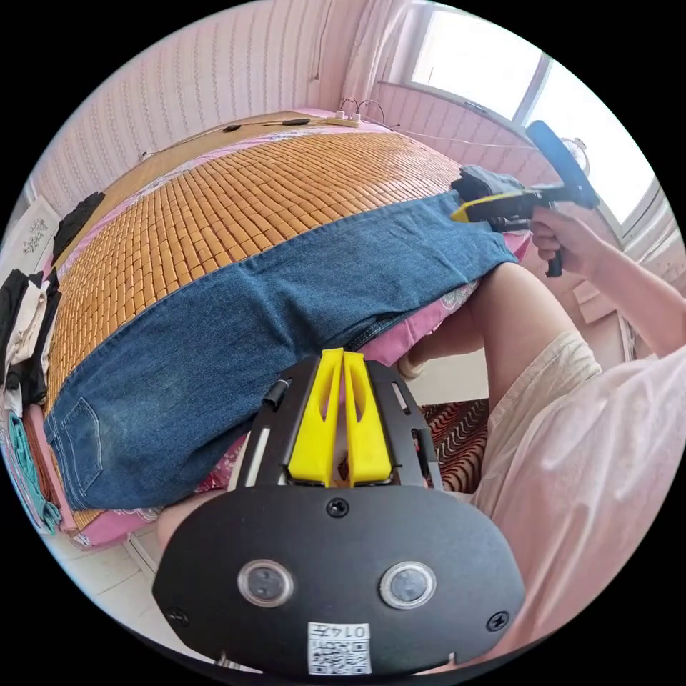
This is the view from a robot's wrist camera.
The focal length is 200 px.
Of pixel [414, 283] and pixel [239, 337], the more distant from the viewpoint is pixel [414, 283].
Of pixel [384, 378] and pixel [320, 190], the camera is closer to pixel [384, 378].
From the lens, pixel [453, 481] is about 23.9 centimetres away.
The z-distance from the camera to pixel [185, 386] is 20.1 centimetres.
